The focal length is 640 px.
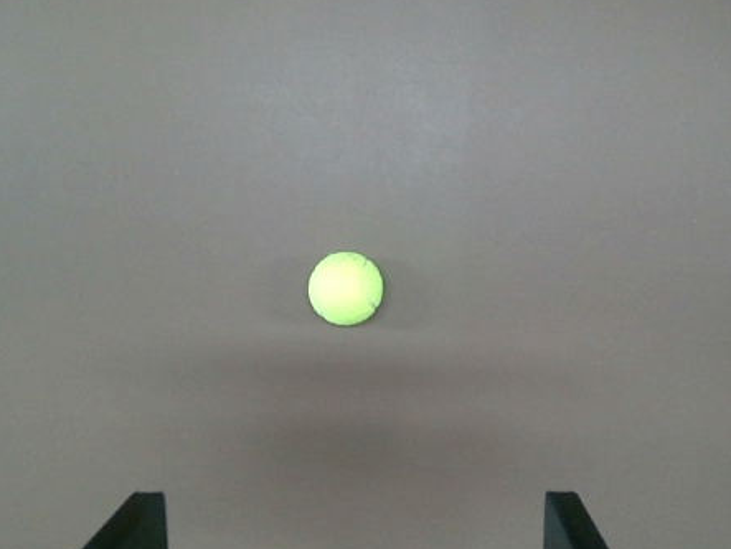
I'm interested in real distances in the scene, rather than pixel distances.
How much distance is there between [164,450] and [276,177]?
0.940ft

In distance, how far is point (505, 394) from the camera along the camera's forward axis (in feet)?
2.005

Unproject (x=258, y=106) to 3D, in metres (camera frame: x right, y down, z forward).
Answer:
(-0.099, -0.156, 0.595)

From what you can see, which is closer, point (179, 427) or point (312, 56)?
point (312, 56)

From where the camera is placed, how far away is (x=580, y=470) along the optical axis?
2.016ft

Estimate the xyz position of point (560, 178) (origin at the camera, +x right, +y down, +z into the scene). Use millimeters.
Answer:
(182, -90, 588)

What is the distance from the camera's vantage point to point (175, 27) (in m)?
0.590

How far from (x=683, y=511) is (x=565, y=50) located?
18.14 inches

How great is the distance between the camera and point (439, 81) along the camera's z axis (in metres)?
0.585

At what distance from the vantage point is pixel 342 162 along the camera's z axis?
0.597m

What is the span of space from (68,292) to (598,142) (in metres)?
0.520

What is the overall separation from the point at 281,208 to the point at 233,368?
16.0 cm

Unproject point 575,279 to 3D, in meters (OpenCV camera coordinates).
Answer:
(0.199, 0.005, 0.597)

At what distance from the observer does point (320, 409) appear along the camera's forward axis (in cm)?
62.1

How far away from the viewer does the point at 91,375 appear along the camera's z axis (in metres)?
0.627

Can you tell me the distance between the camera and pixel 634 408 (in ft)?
1.989

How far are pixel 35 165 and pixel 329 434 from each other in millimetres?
376

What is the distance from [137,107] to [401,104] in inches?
9.65

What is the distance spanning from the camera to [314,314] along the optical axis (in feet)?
2.009
